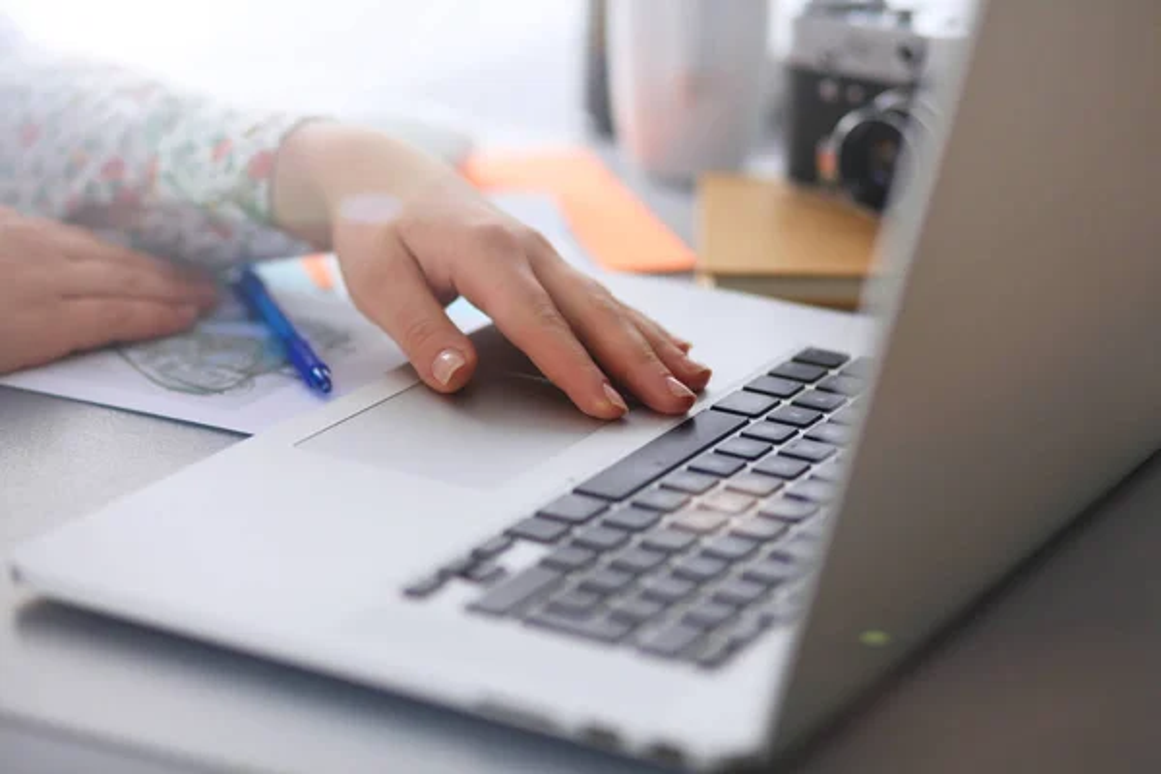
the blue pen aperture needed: 0.9 cm
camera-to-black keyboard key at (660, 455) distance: 70.3 cm
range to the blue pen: 84.0 cm
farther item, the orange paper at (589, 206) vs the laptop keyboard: the orange paper
